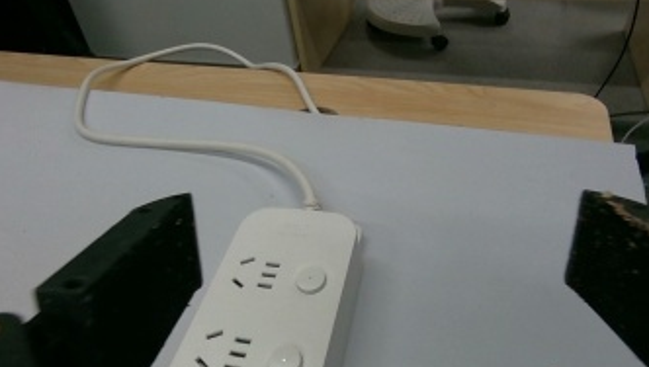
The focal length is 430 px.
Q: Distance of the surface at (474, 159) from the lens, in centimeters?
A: ~29.7 centimeters
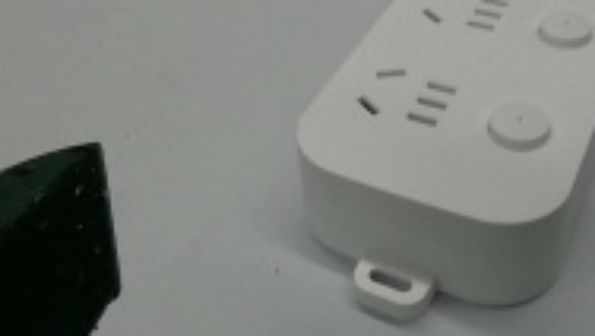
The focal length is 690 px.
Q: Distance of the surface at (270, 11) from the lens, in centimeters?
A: ~26.3 centimeters
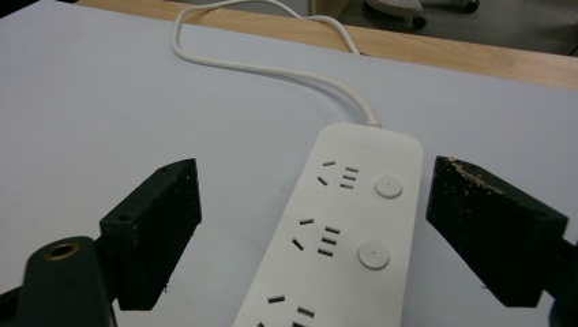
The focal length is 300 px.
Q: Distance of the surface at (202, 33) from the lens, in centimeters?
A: ~37.5 centimeters
